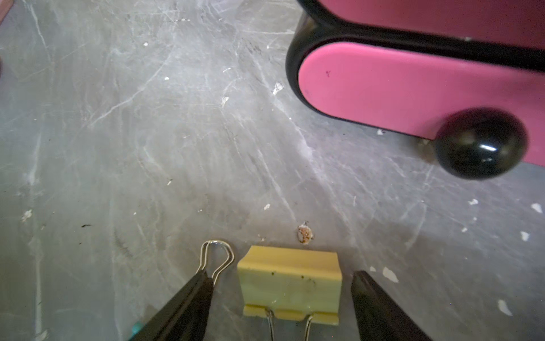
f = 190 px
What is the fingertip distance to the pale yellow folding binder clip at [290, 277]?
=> 0.008 m.
